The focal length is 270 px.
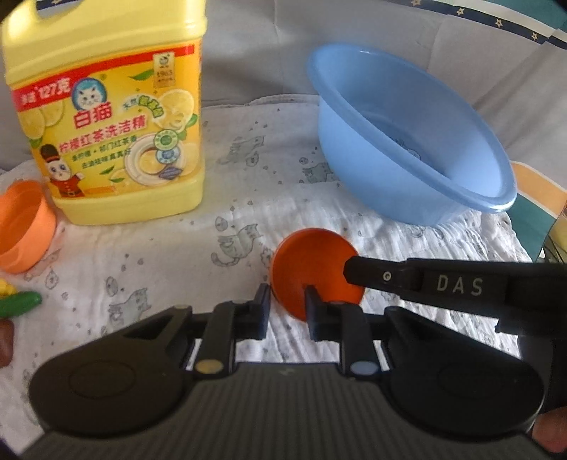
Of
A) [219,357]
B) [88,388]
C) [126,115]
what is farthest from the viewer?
[126,115]

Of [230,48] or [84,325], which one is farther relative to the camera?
[230,48]

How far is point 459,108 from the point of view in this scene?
0.972 ft

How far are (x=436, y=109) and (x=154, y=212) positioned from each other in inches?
15.31

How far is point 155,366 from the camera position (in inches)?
2.19

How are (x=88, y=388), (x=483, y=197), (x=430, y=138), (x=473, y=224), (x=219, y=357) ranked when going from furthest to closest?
1. (x=430, y=138)
2. (x=473, y=224)
3. (x=483, y=197)
4. (x=219, y=357)
5. (x=88, y=388)

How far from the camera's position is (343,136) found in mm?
220

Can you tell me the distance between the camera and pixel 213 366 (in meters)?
0.061

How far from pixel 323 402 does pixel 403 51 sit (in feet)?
1.379

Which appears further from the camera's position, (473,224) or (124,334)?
(473,224)

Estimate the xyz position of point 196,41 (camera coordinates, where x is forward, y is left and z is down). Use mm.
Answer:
(122, 53, -111)

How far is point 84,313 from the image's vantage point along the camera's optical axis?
151 millimetres

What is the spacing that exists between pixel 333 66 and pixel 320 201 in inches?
6.41

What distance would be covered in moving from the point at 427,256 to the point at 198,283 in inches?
8.63

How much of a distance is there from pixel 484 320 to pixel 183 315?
281 mm

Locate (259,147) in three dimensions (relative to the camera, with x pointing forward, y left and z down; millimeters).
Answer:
(280, 28, -88)

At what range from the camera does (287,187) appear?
0.849 feet

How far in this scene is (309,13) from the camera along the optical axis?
0.811 feet

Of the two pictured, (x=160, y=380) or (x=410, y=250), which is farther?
(x=410, y=250)

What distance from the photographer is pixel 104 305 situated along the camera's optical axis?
0.526 ft

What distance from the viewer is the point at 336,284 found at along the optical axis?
16.6 centimetres

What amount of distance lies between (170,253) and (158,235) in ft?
0.070

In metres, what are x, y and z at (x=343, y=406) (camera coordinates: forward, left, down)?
(0.047, -0.013, 0.039)
